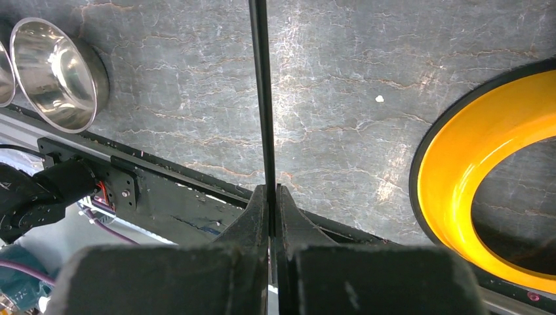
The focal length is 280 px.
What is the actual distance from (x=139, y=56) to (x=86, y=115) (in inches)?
5.11

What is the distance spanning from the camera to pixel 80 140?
448mm

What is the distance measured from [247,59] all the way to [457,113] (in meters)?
0.20

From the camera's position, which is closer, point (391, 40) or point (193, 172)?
point (391, 40)

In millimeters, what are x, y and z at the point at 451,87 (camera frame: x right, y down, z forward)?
(149, -60, 239)

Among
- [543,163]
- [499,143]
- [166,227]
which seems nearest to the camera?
[499,143]

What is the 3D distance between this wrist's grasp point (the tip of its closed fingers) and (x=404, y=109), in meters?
0.17

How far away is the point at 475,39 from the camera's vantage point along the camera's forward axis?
22.1cm

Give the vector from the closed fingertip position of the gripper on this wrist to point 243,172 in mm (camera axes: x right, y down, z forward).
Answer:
(-39, 1, 204)

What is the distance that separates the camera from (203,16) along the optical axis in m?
0.29

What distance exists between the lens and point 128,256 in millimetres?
34

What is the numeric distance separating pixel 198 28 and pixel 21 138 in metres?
0.43

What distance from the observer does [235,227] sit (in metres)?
0.09

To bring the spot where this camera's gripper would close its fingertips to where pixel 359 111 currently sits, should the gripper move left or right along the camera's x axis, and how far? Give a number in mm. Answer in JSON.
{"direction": "right", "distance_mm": 82}

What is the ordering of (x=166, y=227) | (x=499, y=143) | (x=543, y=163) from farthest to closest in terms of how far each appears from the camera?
1. (x=166, y=227)
2. (x=543, y=163)
3. (x=499, y=143)

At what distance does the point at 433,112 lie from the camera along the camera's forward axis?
0.826 ft

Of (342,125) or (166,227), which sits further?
(166,227)

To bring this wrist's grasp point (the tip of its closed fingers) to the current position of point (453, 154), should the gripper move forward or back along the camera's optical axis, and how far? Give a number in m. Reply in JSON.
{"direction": "forward", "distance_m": 0.085}

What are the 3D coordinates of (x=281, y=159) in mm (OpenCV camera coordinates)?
(5, 1, 326)

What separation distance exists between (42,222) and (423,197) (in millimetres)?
462

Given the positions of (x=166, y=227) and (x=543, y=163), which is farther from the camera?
(x=166, y=227)

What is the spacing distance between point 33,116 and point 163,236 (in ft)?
1.00

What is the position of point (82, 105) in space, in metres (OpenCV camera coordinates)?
(-0.278, -0.076, 0.401)

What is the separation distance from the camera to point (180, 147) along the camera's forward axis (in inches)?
14.65

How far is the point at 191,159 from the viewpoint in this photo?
0.37m

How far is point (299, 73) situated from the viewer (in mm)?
279

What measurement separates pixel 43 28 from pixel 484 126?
474 mm
